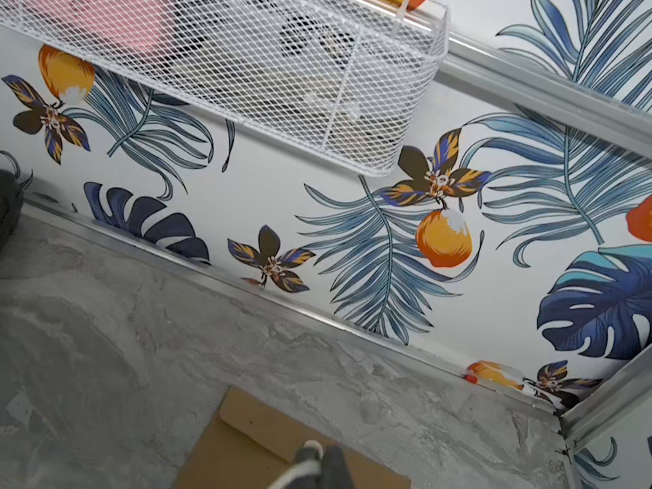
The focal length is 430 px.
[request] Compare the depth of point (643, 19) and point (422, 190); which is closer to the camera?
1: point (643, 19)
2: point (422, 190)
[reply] 1
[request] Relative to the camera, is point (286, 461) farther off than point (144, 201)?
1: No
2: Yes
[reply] 1
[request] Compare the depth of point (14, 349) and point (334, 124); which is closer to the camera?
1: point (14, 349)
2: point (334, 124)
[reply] 2
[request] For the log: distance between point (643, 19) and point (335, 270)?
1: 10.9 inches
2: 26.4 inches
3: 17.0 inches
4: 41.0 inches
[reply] 3
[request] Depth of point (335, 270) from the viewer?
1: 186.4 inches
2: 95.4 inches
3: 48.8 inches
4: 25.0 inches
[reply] 4
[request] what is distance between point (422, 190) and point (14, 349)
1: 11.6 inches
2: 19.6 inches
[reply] 2
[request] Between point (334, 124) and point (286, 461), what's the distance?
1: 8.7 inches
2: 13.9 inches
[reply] 2
